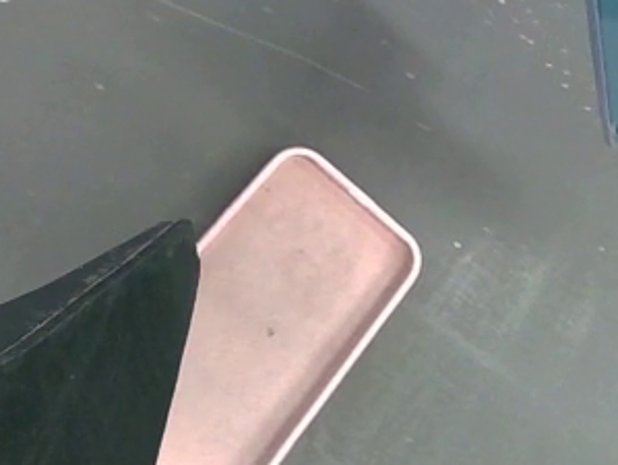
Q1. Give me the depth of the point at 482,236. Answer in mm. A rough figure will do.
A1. 353 mm

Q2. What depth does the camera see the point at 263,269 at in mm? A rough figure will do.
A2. 326 mm

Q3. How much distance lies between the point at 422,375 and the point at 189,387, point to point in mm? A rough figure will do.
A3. 94 mm

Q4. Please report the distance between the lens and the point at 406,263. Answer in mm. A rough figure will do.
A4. 337 mm

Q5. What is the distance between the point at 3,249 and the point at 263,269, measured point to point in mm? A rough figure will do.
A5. 94 mm

